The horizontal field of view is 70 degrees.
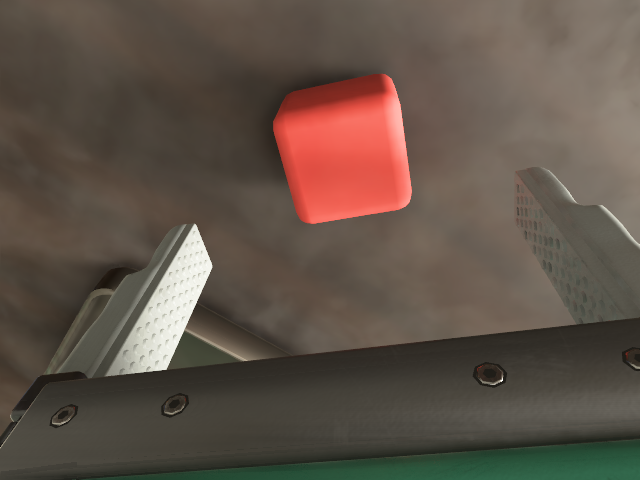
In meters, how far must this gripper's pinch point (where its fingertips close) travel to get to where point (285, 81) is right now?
0.066

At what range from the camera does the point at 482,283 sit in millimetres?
232

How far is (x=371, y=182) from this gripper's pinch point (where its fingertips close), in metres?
0.016

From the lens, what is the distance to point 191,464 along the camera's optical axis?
0.219ft

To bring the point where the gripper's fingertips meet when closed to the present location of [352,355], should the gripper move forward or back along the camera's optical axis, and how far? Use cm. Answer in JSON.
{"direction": "back", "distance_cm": 8.7}

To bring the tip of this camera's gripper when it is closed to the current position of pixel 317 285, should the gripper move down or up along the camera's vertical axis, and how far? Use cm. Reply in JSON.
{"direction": "down", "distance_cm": 3.0}

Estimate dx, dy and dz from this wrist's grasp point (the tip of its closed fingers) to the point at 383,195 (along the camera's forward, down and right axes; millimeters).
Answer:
(4, -10, 12)

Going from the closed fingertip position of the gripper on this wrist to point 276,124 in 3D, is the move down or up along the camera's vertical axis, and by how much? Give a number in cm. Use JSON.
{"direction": "up", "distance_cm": 3.3}

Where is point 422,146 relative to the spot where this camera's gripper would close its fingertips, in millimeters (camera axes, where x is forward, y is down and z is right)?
(32, -34, 33)

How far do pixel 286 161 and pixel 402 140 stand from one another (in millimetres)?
41

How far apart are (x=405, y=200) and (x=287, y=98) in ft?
0.195

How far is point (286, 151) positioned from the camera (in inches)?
6.37

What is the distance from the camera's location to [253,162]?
205mm

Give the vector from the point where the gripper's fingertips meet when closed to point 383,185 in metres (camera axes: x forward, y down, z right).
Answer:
(0.001, -0.013, 0.012)

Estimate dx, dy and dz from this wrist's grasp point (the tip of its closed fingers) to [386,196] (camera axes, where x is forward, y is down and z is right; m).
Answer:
(0.004, -0.010, 0.013)

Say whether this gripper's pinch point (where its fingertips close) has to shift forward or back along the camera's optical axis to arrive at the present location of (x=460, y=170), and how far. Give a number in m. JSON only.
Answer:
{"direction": "forward", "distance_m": 0.037}

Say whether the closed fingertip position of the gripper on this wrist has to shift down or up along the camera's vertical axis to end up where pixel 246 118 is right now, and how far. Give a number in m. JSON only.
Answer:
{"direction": "up", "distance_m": 0.045}

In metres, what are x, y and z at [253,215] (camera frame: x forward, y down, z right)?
(0.220, -0.012, -0.032)

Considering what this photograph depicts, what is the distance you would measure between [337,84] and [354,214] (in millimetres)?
50

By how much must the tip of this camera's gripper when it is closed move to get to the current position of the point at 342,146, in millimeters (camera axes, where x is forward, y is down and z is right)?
(-5, -26, -3)
